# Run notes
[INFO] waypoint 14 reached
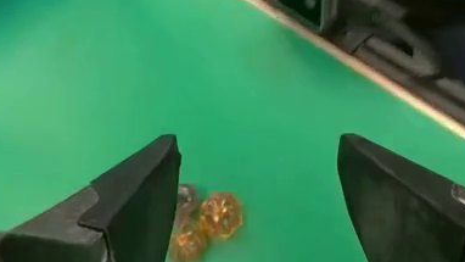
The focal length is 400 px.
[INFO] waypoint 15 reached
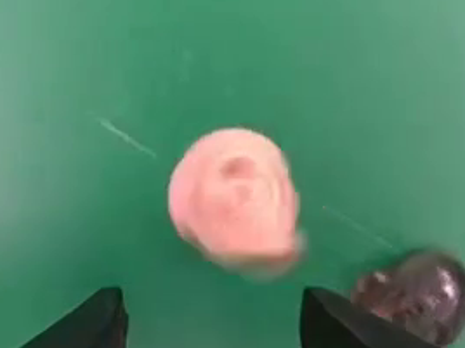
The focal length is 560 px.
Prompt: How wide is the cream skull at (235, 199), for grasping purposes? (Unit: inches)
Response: 1.1 inches

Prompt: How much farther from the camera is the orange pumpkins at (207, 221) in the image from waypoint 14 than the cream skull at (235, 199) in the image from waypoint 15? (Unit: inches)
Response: 3.5 inches

